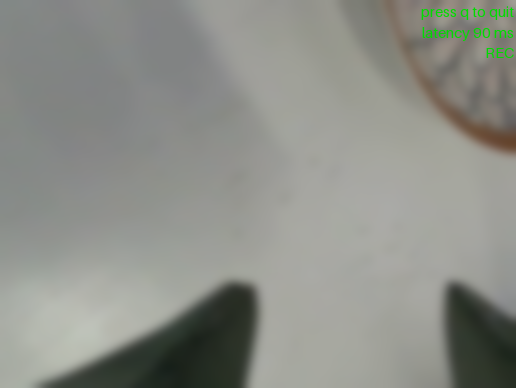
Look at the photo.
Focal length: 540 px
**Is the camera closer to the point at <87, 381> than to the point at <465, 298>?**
yes

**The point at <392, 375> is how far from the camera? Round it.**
Its depth is about 11 inches.

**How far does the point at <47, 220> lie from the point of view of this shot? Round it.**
8 inches, roughly.

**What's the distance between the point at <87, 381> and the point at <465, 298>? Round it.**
The distance is about 3 inches.

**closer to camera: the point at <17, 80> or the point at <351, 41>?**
Going with the point at <17, 80>.

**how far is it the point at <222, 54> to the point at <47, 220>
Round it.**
Roughly 3 inches in a straight line.

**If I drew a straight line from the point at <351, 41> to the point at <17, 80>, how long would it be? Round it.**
Roughly 5 inches in a straight line.

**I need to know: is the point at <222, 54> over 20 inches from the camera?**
no

